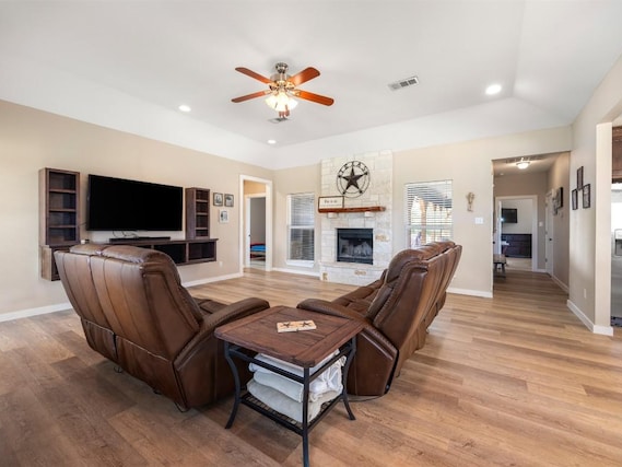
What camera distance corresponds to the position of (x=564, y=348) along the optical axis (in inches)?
102

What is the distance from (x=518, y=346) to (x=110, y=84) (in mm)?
6028

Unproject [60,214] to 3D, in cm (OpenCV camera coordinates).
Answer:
(-348, -26, 376)

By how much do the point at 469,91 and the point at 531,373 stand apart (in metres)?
3.72

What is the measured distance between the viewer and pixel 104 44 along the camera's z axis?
300 cm

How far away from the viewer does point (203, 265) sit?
18.4 feet

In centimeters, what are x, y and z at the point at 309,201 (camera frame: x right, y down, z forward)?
(-2, -80, 677)

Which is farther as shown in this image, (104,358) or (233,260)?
(233,260)

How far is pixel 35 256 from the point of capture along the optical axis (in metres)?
3.57

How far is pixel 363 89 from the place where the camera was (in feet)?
12.8

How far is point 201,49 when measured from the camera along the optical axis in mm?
3048

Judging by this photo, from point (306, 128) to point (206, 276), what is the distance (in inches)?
147

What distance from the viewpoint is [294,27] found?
2.70 meters

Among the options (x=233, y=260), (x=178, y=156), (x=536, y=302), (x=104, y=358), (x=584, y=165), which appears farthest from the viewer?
(x=233, y=260)

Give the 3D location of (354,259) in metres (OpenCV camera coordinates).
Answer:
(0.97, 0.58, 5.92)

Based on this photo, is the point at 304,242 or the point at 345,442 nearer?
the point at 345,442

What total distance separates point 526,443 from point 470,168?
14.0 feet

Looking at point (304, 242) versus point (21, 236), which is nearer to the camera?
point (21, 236)

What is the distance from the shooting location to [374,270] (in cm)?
536

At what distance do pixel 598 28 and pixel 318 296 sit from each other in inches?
171

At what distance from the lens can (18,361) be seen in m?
2.36

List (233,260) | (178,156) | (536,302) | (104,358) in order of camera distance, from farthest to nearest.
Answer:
(233,260)
(178,156)
(536,302)
(104,358)

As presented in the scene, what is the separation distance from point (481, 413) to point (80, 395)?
8.84 feet
